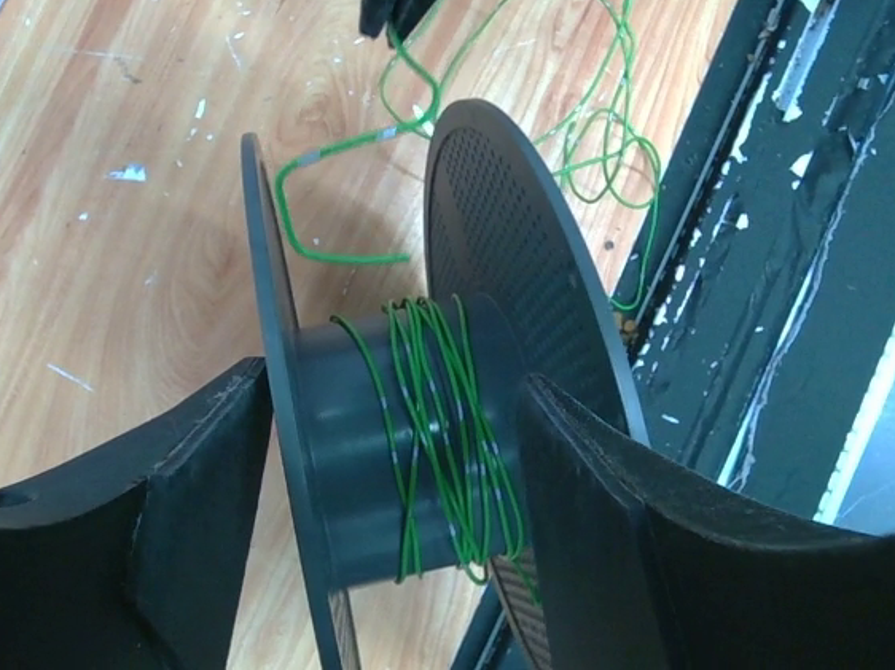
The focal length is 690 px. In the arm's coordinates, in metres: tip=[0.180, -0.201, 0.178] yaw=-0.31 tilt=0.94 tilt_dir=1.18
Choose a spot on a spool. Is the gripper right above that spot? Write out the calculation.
Spool: pixel (508, 257)
Spot straight below the gripper: (383, 374)
Offset right in the image ≈ 0.031 m
Offset up in the image ≈ 0.030 m
Image right, in the arm's axes = (cos(yaw), sin(yaw)) = (cos(-0.31), sin(-0.31)) = (0.952, -0.305)
Image up, in the arm's axes = (-sin(yaw), cos(yaw)) = (0.305, 0.952)
Move = offset right · image right + offset up · image up = 0.031 · (0.952, -0.305) + 0.030 · (0.305, 0.952) = (0.039, 0.019) m
Goal = tip + move = (0.180, -0.201) + (0.039, 0.019) = (0.219, -0.182) m
Distance to move = √(0.039² + 0.019²) = 0.043 m
Lined up (within 0.02 m)? 0.043 ≥ 0.02, so no
